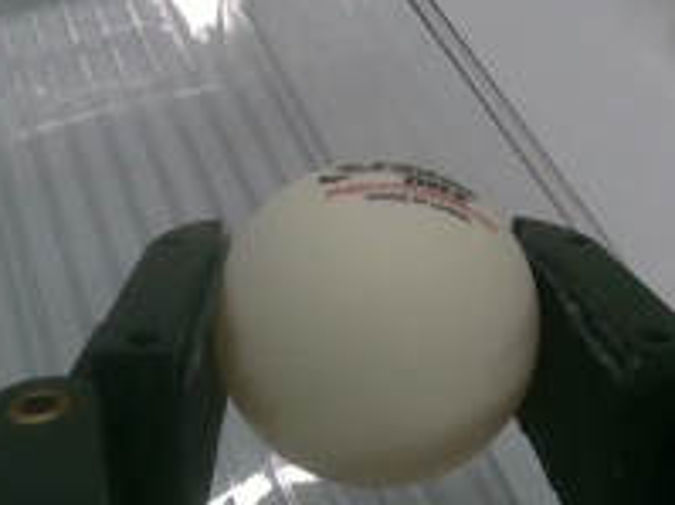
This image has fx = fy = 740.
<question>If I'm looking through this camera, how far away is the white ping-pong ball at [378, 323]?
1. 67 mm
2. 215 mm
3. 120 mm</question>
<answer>1</answer>
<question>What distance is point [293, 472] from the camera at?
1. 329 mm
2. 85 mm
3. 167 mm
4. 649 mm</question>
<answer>3</answer>
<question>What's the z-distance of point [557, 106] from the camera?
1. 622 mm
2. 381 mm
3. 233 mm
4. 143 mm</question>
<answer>3</answer>
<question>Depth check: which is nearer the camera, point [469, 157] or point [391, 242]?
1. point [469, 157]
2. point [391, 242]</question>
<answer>2</answer>
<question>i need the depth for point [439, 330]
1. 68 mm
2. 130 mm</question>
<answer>1</answer>
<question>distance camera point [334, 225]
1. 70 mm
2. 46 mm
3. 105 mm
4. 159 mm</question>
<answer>1</answer>
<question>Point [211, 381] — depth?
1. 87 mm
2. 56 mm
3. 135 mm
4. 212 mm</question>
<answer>1</answer>
